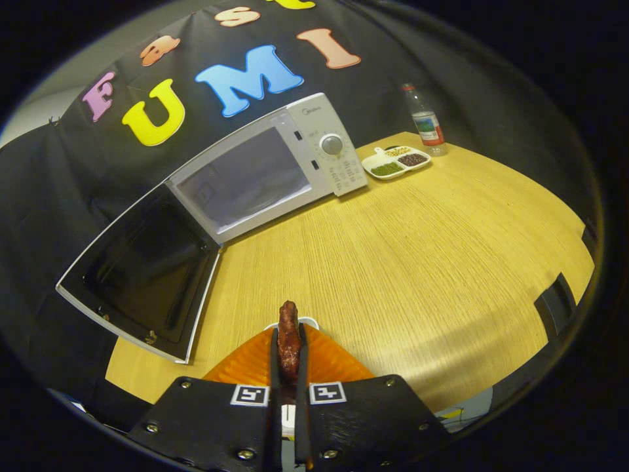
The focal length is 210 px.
nearer to lens (the spot at pixel <221, 376> / the bottle at pixel <425, 122>): The spot at pixel <221, 376>
nearer to lens (the orange-rimmed plate at pixel <331, 360> / the divided snack tray at pixel <395, 161>): The orange-rimmed plate
nearer to lens (the wooden table at pixel <420, 262> / the microwave at pixel <282, 167>): The wooden table
nearer to lens (the spot at pixel <268, 288> / the spot at pixel <174, 352>): The spot at pixel <174, 352>
nearer to lens (the spot at pixel <437, 219> / the spot at pixel <308, 194>): The spot at pixel <437, 219>
estimated depth of the spot at pixel <173, 372>: 241 millimeters
the spot at pixel <311, 314> camera distance: 251 millimeters
